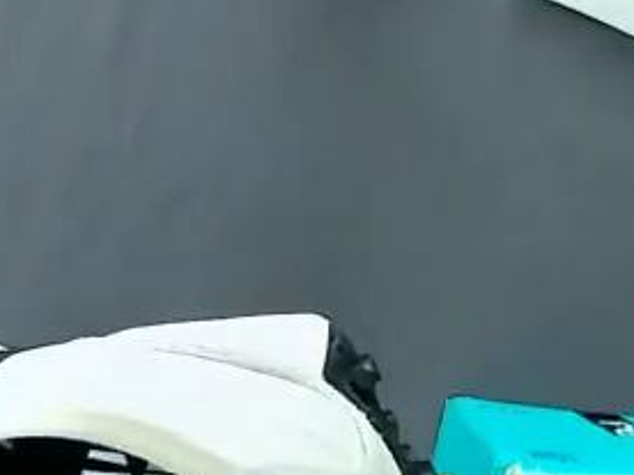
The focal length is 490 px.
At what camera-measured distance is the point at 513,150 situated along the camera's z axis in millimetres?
397

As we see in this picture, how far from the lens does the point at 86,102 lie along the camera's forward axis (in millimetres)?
402

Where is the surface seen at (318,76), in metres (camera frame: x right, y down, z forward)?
(-0.003, -0.138, 0.399)

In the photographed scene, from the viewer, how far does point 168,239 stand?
400 millimetres

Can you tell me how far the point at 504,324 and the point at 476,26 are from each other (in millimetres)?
276

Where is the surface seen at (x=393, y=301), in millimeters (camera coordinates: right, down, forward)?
(64, 54, 397)

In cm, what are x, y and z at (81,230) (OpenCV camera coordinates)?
(-21.4, -1.2, 40.1)

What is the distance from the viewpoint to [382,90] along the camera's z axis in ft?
1.31

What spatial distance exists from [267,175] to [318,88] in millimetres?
85

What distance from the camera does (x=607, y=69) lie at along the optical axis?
397 millimetres

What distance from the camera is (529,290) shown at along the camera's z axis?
39.5 cm

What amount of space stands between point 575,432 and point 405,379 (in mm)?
152

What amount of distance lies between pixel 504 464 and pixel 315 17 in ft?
1.26

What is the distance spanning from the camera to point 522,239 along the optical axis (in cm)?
39.6

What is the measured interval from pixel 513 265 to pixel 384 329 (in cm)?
12.6

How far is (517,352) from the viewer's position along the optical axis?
0.40 m

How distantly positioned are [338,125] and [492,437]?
0.898 feet

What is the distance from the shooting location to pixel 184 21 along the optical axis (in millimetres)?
401
